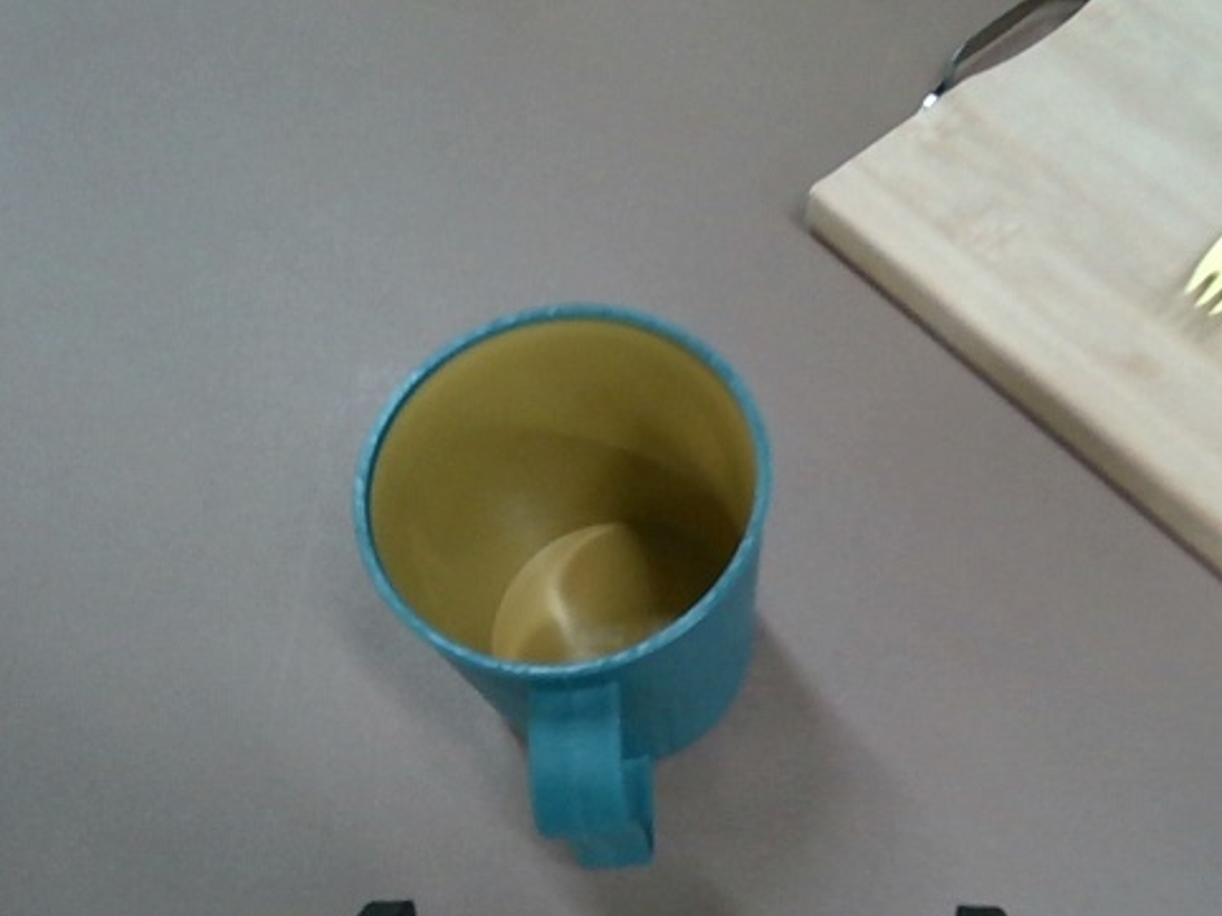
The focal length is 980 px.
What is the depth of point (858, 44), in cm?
37.9
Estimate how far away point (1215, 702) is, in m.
0.275
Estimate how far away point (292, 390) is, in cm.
31.6
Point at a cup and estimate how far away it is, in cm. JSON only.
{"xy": [567, 514], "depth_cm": 28.1}
